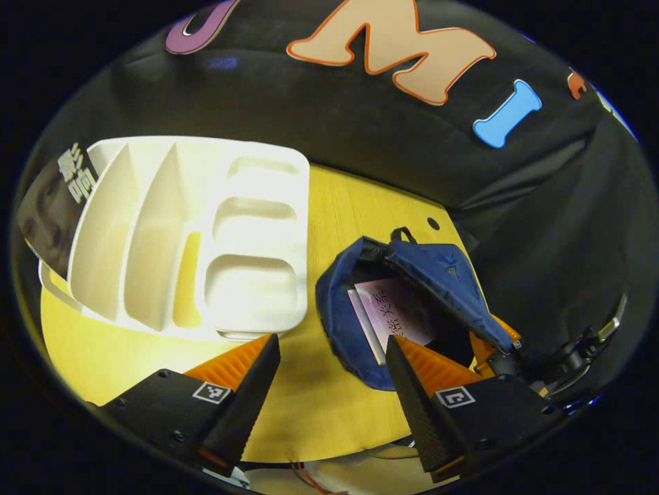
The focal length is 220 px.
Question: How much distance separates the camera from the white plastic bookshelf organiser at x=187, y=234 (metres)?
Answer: 0.328 m.

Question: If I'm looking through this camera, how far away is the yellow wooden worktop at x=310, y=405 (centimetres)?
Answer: About 25.3 cm from the camera.

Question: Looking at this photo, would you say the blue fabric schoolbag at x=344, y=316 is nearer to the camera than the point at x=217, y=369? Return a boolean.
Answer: False

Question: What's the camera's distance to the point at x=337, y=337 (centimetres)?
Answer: That's 31.2 cm.

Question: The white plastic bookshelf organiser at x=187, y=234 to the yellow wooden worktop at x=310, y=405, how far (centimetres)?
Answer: Roughly 37.9 cm.

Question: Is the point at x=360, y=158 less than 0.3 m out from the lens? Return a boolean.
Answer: False

